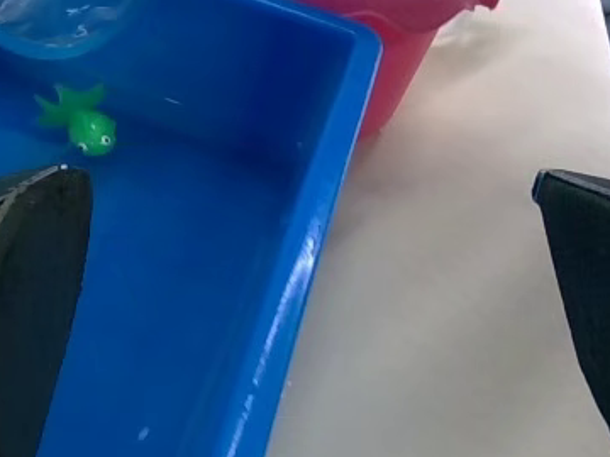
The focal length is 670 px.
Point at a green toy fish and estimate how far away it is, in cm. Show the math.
Pixel: (88, 129)
Edge pixels: (39, 120), (110, 120)
Size in pixels = 110 − 39 = 71 px
Physical size ≈ 2.7 cm
Distance from the camera = focal length × physical size ÷ size in pixels = 670 × 2.7 ÷ 71 = 25.5 cm
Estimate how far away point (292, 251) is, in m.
0.172
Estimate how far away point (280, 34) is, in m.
0.243
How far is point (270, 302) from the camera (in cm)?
16.0
